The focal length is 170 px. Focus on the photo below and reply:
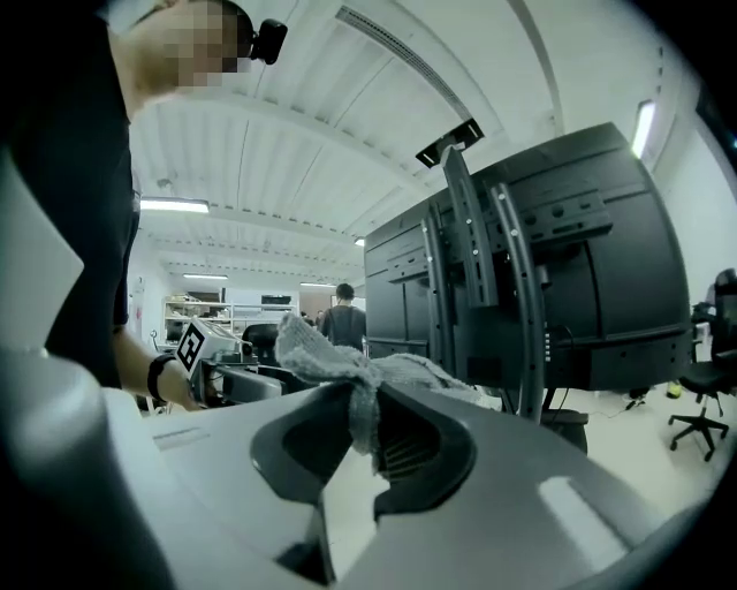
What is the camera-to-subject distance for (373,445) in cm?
8.8

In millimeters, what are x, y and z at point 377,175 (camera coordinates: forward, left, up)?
(1850, -89, 1431)

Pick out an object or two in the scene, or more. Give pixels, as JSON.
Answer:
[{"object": "grey cloth", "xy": [347, 370]}]

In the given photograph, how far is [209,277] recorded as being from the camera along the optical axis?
343.0cm

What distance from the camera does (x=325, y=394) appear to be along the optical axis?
79 millimetres

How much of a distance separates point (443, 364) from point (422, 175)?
2244 millimetres

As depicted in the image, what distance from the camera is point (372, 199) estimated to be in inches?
90.95

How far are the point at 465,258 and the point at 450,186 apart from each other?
0.781 ft

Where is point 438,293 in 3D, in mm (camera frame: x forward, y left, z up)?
(440, -180, 5)

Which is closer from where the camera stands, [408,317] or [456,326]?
[456,326]

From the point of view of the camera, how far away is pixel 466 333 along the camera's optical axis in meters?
0.46

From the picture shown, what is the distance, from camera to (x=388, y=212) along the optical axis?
8.593ft

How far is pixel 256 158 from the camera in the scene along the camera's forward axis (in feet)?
4.52

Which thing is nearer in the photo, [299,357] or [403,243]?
[299,357]

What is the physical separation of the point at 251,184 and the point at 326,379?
262.2 centimetres

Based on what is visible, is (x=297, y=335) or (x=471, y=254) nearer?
(x=297, y=335)

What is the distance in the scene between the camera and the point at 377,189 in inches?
82.42

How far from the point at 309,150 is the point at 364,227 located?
1.75m
